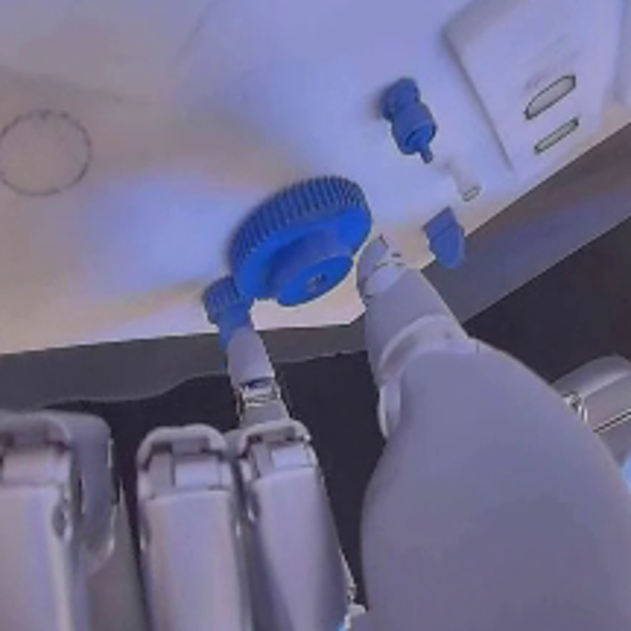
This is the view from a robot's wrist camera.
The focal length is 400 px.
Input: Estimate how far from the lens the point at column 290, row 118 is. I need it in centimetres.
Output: 11.6 cm
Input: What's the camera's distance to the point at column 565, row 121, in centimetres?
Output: 15.3 cm
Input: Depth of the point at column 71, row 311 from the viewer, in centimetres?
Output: 14.2 cm
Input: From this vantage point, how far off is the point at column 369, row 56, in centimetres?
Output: 10.6 cm
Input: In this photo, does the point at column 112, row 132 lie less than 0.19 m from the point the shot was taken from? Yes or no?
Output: Yes
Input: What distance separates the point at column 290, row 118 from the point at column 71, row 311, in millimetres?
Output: 102 mm
